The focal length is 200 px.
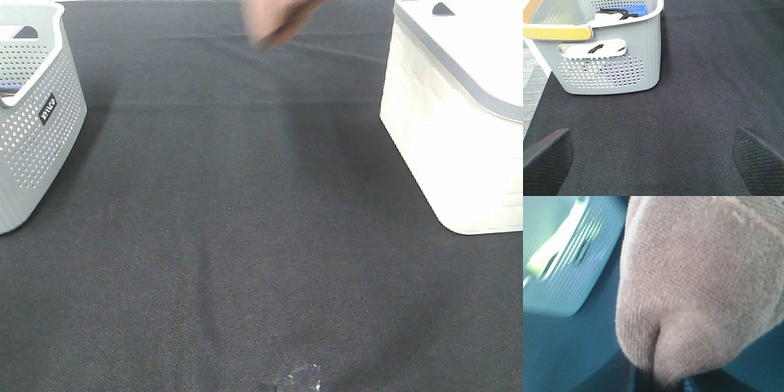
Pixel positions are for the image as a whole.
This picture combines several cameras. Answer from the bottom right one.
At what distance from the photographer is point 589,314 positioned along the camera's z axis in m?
0.58

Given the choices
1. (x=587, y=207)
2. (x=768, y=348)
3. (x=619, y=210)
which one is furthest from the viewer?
(x=619, y=210)

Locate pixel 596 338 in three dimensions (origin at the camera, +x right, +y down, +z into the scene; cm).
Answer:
(-15.2, 13.9, 54.5)

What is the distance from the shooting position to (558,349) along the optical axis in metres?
0.59

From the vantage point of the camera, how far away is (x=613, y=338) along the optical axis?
1.730 ft

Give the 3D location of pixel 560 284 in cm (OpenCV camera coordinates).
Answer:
(-24.2, -0.7, 53.5)

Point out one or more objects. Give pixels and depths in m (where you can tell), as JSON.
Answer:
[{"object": "towel", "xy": [698, 277]}, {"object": "pale ribbed basket", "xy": [560, 274], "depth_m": 0.522}]

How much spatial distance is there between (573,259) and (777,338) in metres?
0.49

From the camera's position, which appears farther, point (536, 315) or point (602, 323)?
point (536, 315)

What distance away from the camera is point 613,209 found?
0.55 meters

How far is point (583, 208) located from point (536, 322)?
393 mm

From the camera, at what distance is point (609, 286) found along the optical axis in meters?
0.58

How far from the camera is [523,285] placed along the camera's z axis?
19.00 inches

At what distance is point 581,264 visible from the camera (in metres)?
0.55

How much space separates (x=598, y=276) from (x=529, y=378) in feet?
1.17

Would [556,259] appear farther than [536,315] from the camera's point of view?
No

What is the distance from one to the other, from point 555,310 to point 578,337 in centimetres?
10.3

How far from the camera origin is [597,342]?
54.0 cm
